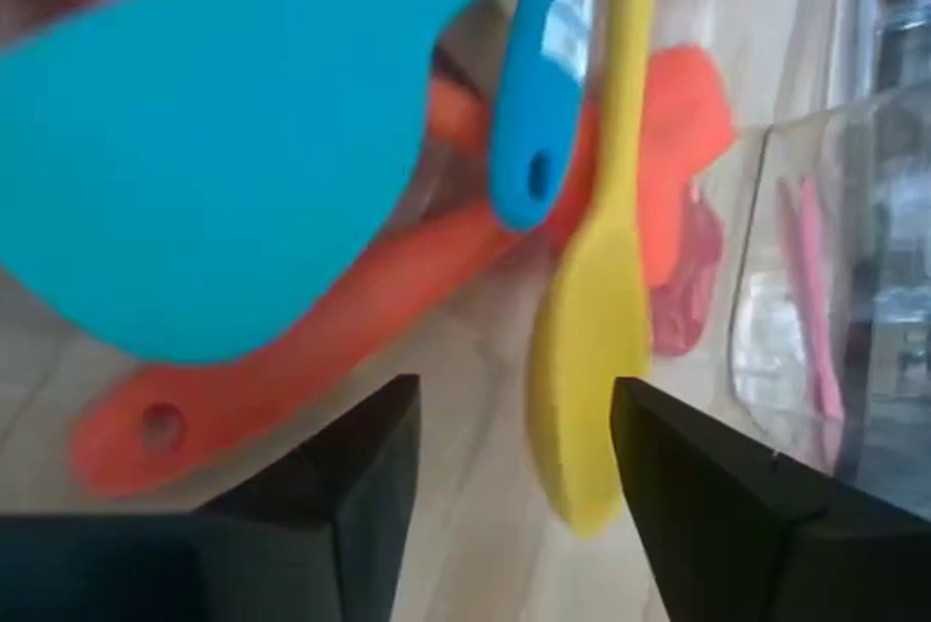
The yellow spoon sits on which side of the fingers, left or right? right
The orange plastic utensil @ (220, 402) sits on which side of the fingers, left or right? left
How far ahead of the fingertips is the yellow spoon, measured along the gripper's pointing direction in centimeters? 0.6
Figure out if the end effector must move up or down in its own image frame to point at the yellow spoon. up
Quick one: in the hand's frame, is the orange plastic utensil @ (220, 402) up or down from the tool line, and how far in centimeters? up by 1.2
